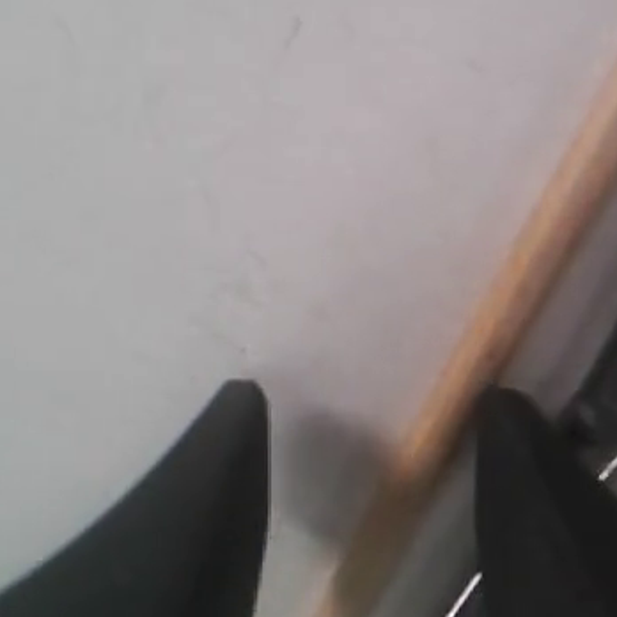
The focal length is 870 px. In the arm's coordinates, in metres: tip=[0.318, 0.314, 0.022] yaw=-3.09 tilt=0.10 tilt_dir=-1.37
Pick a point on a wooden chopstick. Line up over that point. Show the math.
Wooden chopstick: pixel (578, 218)
Spot straight below the gripper: (377, 438)
Offset right in the picture ≈ 0.029 m
Offset up in the picture ≈ 0.036 m
Picture right, in the arm's axes = (cos(yaw), sin(yaw)) = (cos(-3.09), sin(-3.09)) = (-0.999, -0.052)
Picture up, in the arm's axes = (-sin(yaw), cos(yaw)) = (0.052, -0.999)
Move = offset right * picture right + offset up * picture up = 0.029 * (-0.999, -0.052) + 0.036 * (0.052, -0.999) = (-0.027, -0.037) m
New position = tip + move = (0.318, 0.314) + (-0.027, -0.037) = (0.291, 0.277) m
Distance to move = sqrt((-0.027)^2 + (-0.037)^2) = 0.046 m
Already lined up (within 0.02 m)? 0.046 >= 0.02, so no
